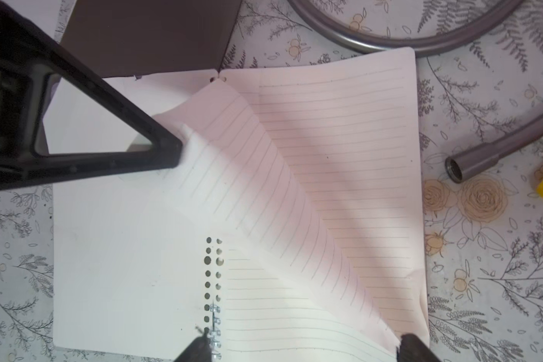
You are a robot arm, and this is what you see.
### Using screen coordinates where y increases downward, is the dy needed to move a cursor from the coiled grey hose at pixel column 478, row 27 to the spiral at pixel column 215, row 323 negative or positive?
Positive

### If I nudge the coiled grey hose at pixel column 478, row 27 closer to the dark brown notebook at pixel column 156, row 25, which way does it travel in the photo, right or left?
Left

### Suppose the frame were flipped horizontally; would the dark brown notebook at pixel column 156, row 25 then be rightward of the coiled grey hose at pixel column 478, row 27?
Yes

